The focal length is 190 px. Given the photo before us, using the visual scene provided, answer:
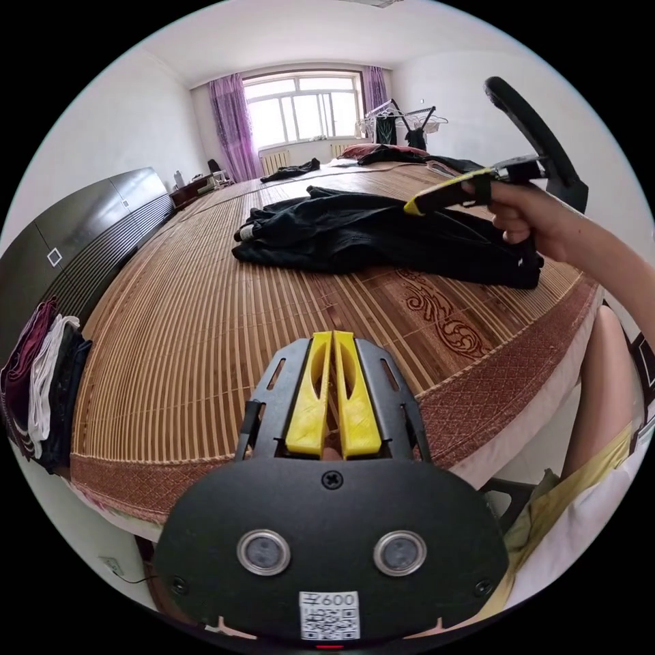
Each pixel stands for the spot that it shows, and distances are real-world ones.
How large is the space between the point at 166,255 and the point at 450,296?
0.79 metres

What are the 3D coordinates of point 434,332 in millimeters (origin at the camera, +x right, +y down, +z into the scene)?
(116, -1, 195)

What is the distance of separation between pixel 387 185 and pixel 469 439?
902mm

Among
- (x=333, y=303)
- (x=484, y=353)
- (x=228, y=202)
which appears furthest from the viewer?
(x=228, y=202)

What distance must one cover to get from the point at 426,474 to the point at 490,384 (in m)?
0.17

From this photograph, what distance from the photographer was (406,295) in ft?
0.77

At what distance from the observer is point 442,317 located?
0.21m

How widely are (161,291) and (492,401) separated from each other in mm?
598

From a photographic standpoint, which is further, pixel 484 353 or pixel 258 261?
pixel 258 261

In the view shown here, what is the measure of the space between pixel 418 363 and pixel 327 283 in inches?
6.38

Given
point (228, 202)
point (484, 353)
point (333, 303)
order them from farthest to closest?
point (228, 202) > point (333, 303) > point (484, 353)

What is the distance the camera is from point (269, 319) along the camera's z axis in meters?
0.23

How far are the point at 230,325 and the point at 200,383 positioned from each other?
0.09 meters

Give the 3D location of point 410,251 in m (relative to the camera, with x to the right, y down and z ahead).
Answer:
(0.120, -0.124, 0.260)

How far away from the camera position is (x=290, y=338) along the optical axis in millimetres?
212

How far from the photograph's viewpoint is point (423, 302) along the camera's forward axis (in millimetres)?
224

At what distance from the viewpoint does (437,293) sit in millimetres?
231

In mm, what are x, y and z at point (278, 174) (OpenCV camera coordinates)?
(-377, -1154, 1077)

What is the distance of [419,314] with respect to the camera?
0.21 m

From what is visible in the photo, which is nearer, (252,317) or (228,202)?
(252,317)

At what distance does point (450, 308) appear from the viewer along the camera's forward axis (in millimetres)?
213

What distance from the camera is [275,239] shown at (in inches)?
12.80

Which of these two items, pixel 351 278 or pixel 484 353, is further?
pixel 351 278
